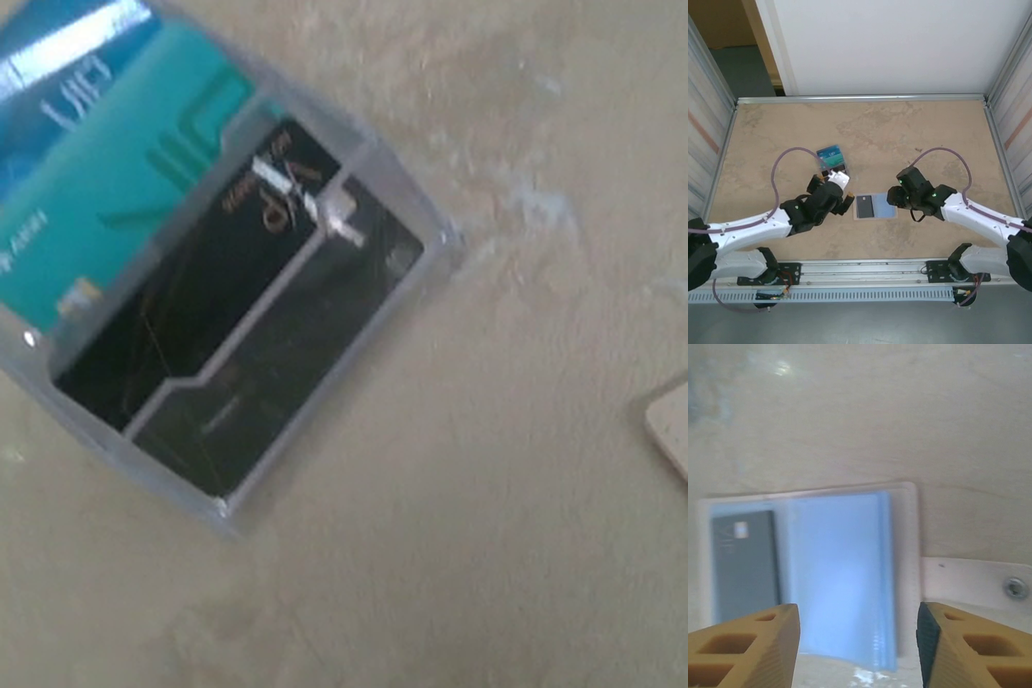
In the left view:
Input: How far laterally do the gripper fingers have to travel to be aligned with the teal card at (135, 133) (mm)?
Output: Left: 62 mm.
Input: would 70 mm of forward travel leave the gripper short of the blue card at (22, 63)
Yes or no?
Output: Yes.
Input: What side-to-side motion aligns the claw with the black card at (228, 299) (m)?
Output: Left: 0.035 m.
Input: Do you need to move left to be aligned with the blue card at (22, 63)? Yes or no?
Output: Yes.
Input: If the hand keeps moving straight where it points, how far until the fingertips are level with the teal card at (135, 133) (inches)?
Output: Approx. 5.4 in.
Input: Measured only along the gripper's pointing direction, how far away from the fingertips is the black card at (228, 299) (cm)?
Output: Approx. 10.7 cm.
